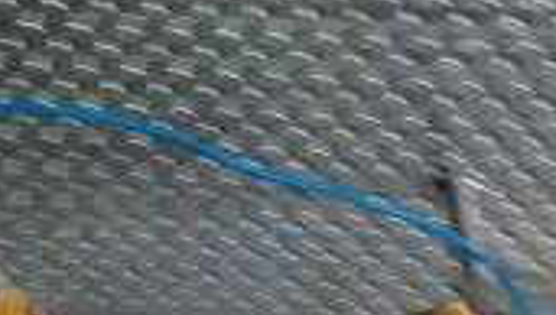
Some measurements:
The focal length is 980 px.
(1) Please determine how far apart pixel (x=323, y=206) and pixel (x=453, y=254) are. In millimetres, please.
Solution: The segment joining pixel (x=323, y=206) and pixel (x=453, y=254) has a length of 73 mm.
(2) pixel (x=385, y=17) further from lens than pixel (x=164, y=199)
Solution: no
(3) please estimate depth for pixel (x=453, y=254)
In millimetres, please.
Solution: Pixel (x=453, y=254) appears at a camera distance of 484 mm.
